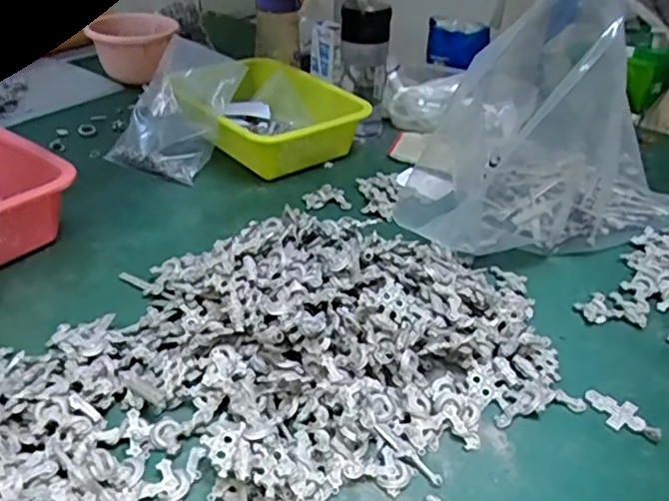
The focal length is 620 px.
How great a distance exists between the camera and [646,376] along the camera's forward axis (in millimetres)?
509

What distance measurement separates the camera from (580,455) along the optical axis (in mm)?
446

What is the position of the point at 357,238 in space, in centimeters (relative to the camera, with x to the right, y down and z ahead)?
(2.4, -1.3, 62.7)

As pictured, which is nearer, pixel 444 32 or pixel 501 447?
pixel 501 447

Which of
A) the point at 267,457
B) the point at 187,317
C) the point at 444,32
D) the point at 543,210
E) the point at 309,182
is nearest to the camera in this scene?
the point at 267,457

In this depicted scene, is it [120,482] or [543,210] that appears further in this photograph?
[543,210]

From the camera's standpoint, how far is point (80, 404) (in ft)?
1.456

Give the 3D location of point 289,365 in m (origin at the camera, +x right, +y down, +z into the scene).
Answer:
(-0.035, 0.090, 0.478)

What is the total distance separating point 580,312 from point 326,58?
0.663m

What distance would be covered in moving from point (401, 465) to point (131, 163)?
1.827ft

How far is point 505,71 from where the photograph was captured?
972 mm

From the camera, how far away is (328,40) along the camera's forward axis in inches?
40.92

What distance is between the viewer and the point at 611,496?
0.417 m

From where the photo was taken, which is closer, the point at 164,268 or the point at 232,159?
the point at 164,268

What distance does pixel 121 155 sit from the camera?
2.669ft

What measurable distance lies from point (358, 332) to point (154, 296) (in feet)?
0.666

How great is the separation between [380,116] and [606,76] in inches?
15.18

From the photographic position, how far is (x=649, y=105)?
1842 millimetres

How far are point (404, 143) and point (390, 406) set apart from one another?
19.19 inches

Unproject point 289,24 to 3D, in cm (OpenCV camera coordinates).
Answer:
(-7.7, -38.4, 104.4)

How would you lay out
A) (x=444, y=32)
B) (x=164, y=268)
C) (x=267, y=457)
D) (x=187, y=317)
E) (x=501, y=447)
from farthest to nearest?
1. (x=444, y=32)
2. (x=164, y=268)
3. (x=187, y=317)
4. (x=501, y=447)
5. (x=267, y=457)

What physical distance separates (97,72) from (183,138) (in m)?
0.368

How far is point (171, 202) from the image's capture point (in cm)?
74.3
